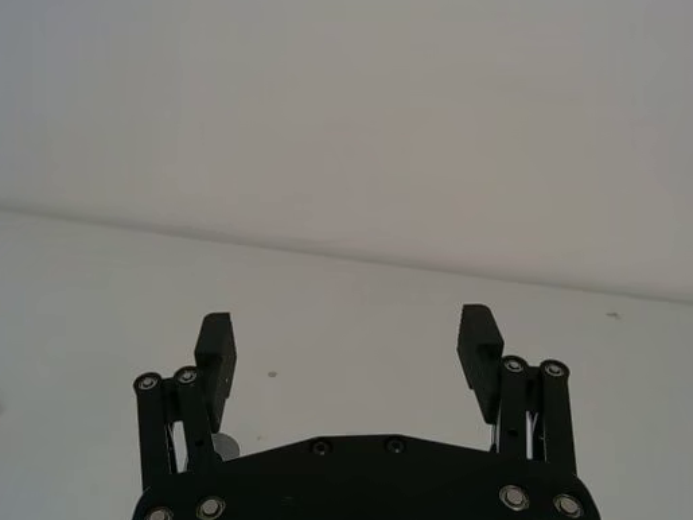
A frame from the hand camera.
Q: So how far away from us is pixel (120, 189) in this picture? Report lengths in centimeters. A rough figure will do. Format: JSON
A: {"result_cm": 47}
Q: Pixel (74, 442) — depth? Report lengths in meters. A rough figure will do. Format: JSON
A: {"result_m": 0.28}
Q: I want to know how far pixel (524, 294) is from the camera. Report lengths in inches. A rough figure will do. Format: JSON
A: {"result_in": 16}
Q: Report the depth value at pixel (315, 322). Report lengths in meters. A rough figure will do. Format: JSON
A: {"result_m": 0.37}
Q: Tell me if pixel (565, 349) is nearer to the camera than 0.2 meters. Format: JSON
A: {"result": false}
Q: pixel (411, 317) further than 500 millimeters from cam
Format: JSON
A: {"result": false}
